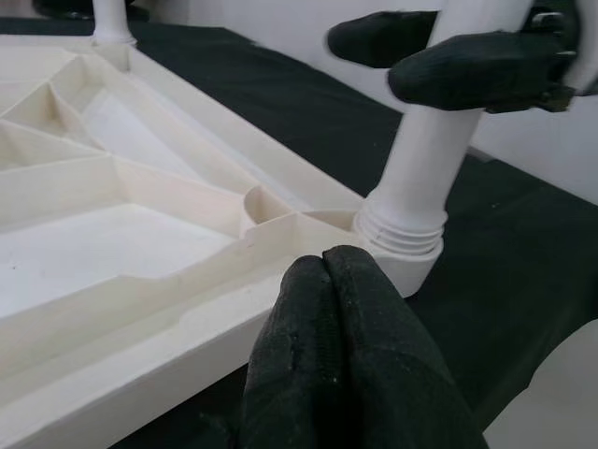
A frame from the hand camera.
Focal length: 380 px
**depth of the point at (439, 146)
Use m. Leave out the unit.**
0.162

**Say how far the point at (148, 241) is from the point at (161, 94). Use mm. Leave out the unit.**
243

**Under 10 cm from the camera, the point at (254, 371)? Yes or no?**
yes

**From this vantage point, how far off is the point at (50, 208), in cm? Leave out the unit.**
21.5

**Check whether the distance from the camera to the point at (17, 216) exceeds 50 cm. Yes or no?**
no

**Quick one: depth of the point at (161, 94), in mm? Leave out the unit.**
399

